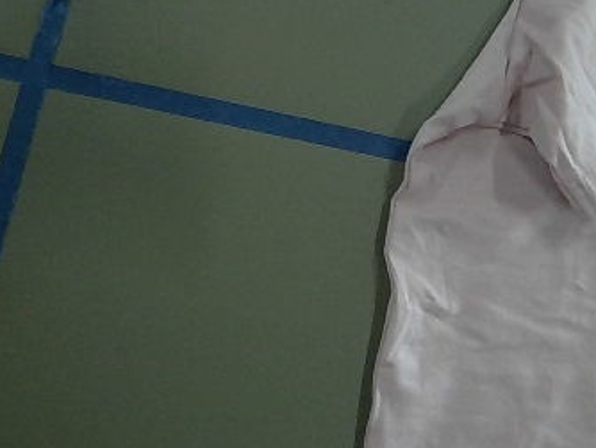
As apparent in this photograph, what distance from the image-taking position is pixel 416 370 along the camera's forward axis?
33.7 centimetres

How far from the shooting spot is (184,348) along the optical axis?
333 mm

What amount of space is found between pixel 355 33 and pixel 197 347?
150 millimetres

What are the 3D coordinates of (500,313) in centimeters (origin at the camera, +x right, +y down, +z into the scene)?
(8.5, 3.8, 34.3)

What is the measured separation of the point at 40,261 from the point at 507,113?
0.203 meters

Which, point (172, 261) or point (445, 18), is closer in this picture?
point (172, 261)

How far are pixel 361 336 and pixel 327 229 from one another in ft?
0.151

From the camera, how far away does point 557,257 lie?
0.349m

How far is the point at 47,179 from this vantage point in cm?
34.1

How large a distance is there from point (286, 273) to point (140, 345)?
63 millimetres

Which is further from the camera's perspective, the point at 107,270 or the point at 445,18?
the point at 445,18

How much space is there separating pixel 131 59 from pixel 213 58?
33mm

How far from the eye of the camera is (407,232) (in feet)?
1.133

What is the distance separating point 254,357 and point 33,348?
0.274 feet

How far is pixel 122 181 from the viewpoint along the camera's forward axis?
0.343 m

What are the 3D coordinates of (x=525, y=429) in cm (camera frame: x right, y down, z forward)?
(9.3, 8.4, 33.5)

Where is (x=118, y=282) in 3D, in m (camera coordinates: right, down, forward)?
(-0.070, 0.023, 0.336)

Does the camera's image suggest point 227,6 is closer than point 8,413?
No

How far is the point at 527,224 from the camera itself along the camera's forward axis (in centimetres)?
35.0

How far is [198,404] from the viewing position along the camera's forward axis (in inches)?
13.00

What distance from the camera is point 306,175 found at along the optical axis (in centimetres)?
34.9
